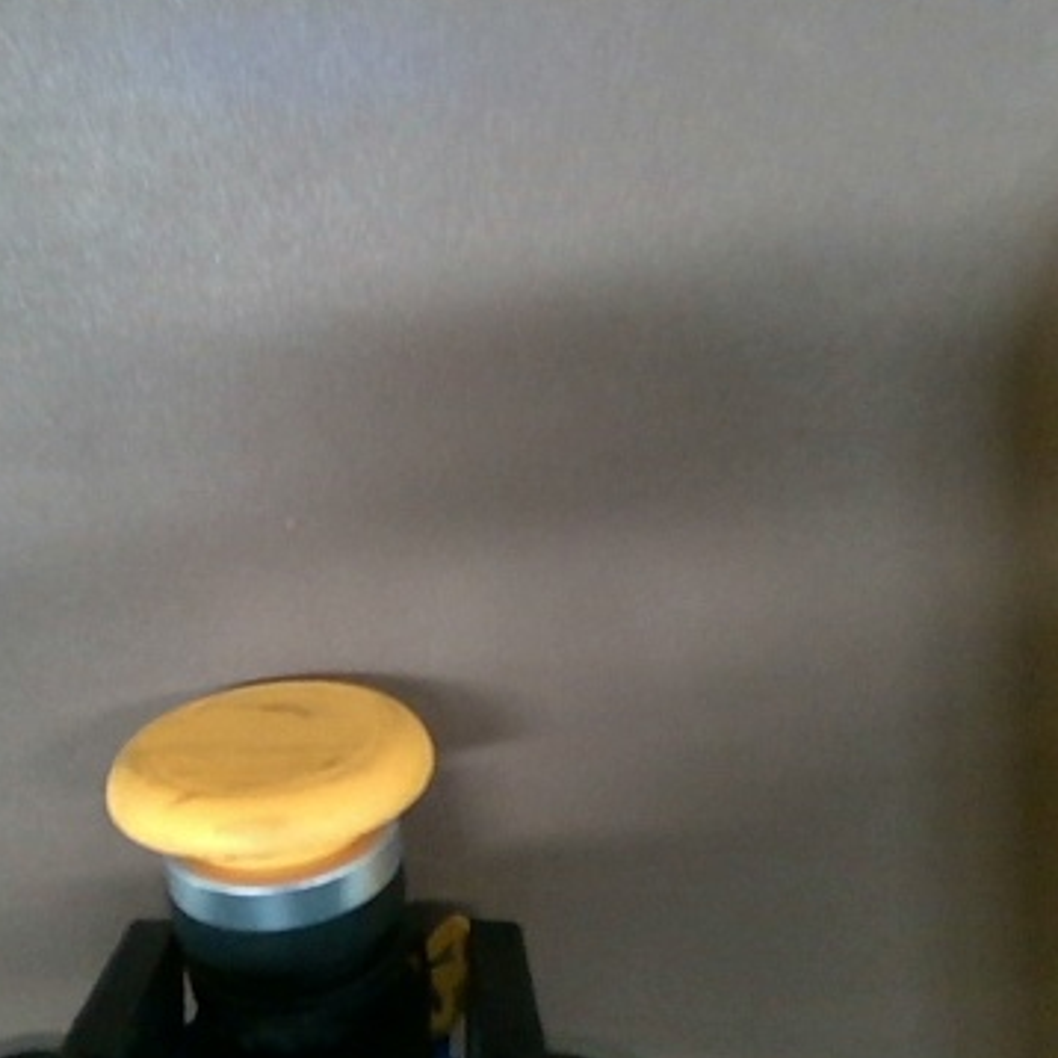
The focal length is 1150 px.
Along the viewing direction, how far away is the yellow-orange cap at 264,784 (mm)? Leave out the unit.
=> 132
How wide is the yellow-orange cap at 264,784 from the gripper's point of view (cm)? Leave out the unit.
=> 3.8
